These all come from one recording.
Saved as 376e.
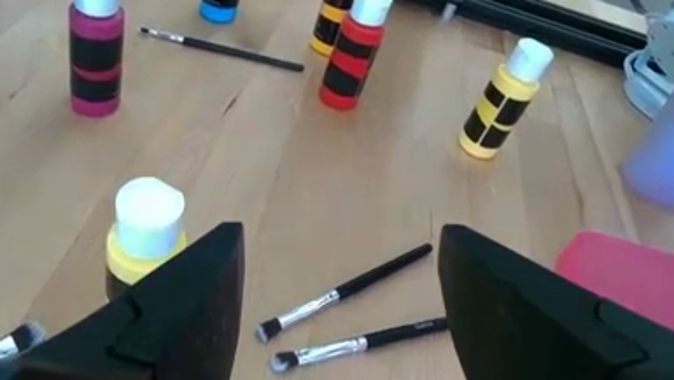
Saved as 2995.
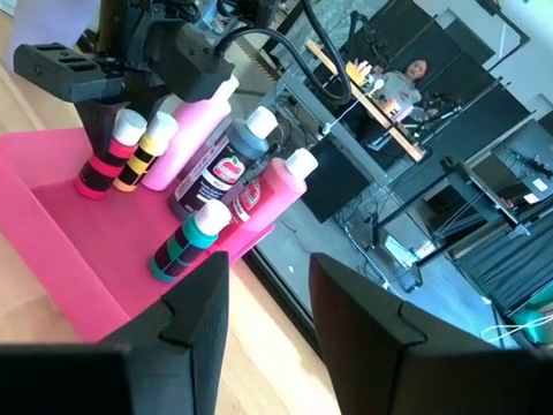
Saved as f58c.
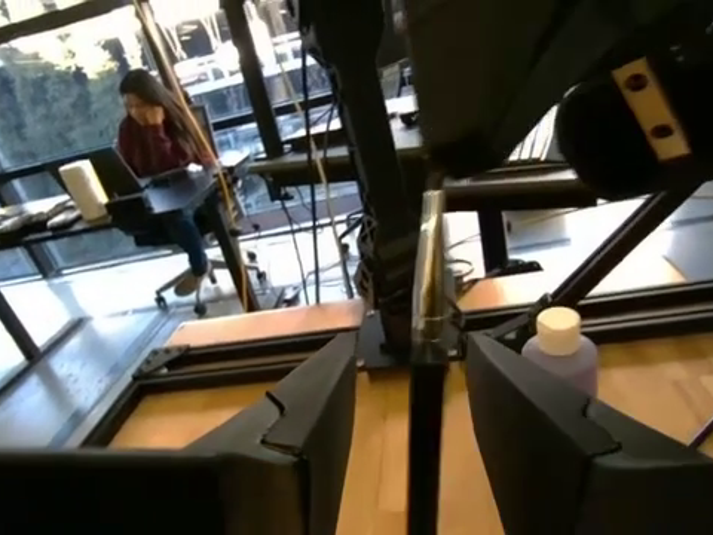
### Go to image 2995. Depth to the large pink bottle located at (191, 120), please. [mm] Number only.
393

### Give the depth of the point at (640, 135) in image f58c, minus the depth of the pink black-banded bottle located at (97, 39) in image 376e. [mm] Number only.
-181

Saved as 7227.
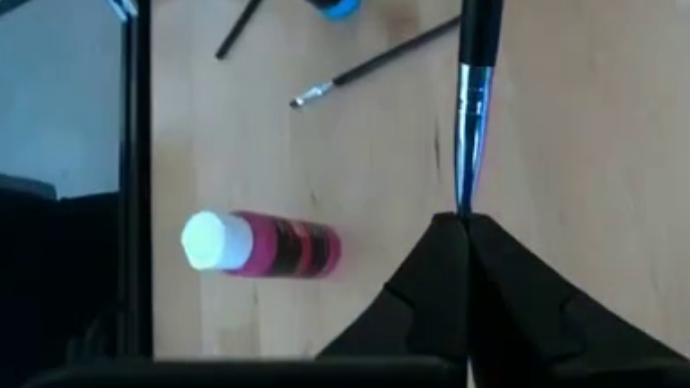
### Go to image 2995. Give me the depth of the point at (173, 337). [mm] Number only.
59

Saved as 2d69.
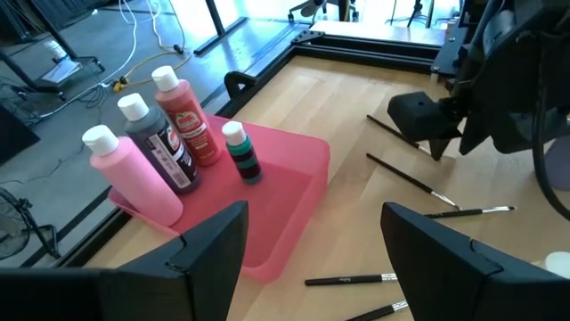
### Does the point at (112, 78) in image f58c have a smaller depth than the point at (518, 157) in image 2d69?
nope

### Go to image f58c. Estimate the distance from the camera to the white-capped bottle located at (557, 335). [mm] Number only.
314

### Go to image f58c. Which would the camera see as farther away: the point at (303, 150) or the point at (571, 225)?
point at (571, 225)

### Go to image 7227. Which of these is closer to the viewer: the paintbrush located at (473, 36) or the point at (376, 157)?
paintbrush located at (473, 36)

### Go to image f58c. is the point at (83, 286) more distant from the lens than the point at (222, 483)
yep

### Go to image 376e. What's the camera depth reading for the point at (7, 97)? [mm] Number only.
369

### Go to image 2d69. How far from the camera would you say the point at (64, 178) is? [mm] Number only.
1863

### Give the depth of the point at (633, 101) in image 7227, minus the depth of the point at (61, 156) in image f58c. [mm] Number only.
-3107

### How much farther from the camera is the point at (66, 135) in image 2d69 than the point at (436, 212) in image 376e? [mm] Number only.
1787

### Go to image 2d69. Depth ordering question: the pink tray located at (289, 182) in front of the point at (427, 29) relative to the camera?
yep

